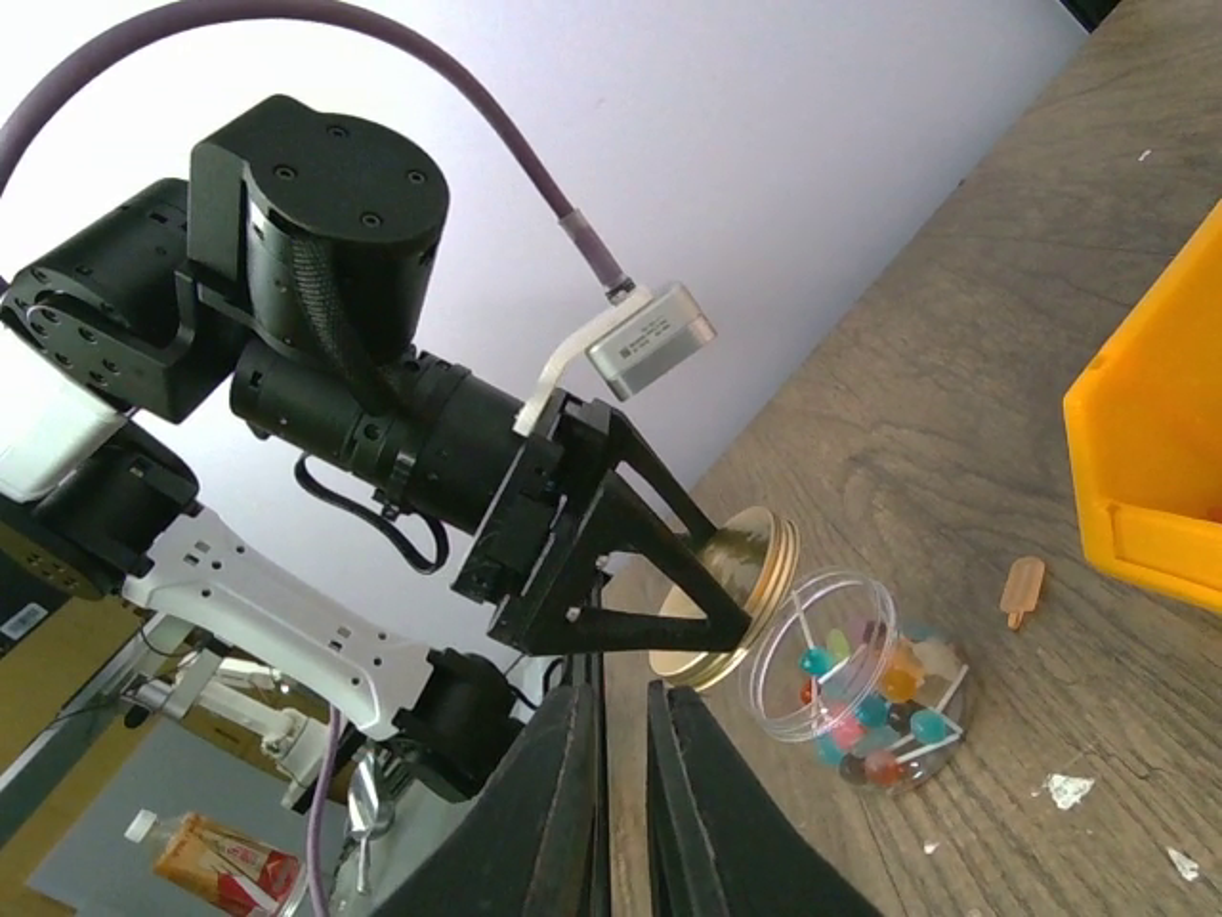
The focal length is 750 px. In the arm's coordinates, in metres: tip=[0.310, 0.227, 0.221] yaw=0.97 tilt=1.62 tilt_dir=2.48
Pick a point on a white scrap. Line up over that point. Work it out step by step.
White scrap: pixel (1186, 868)
Where the gripper would land: below the picture
Gap right in the picture ≈ 0.015 m
Gap up in the picture ≈ 0.088 m
Picture right, in the arm's axes = (cos(yaw), sin(yaw)) = (cos(0.97), sin(0.97)) = (0.565, 0.825)
Picture up, in the arm's axes = (-sin(yaw), cos(yaw)) = (-0.825, 0.565)
Move = gap right * picture right + gap up * picture up = 0.015 * (0.565, 0.825) + 0.088 * (-0.825, 0.565) = (-0.064, 0.062) m
New position = tip + move = (0.310, 0.227) + (-0.064, 0.062) = (0.246, 0.289) m
Distance to move = sqrt((-0.064)^2 + 0.062^2) = 0.089 m
Lined up already (within 0.02 m)? 0.089 >= 0.02, so no
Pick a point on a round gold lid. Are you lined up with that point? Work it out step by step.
Round gold lid: pixel (749, 554)
Where the gripper would land: below the picture
Gap right in the picture ≈ -0.022 m
Gap up in the picture ≈ 0.185 m
Picture right, in the arm's axes = (cos(yaw), sin(yaw)) = (cos(0.97), sin(0.97)) = (0.565, 0.825)
Picture up, in the arm's axes = (-sin(yaw), cos(yaw)) = (-0.825, 0.565)
Move = gap right * picture right + gap up * picture up = -0.022 * (0.565, 0.825) + 0.185 * (-0.825, 0.565) = (-0.165, 0.086) m
New position = tip + move = (0.310, 0.227) + (-0.165, 0.086) = (0.145, 0.313) m
Distance to move = sqrt((-0.165)^2 + 0.086^2) = 0.186 m
Lined up (within 0.02 m)? 0.186 >= 0.02, so no
